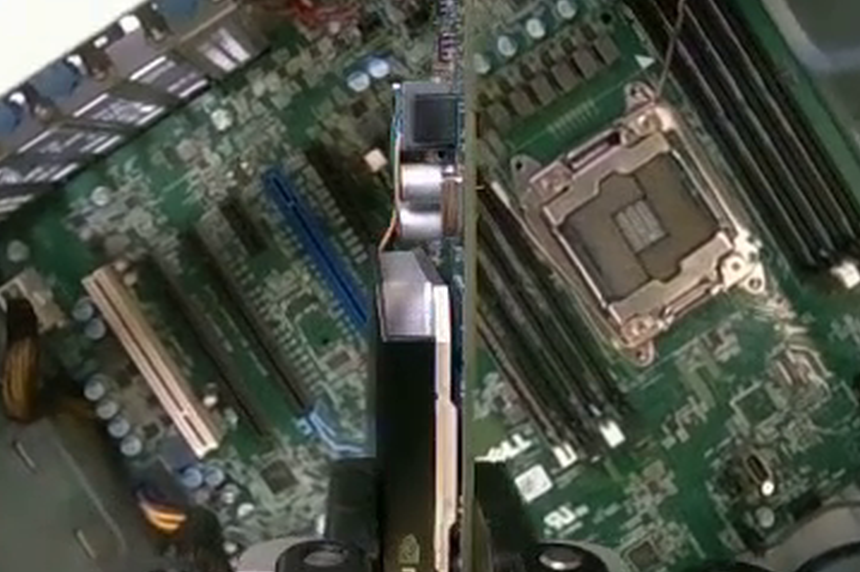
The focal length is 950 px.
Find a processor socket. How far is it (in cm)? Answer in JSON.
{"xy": [631, 214], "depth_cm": 38.7}
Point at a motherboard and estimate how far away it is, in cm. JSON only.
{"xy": [717, 338], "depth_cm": 39.1}
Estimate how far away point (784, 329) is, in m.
0.391
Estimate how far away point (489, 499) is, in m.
0.141
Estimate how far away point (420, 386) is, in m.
0.152
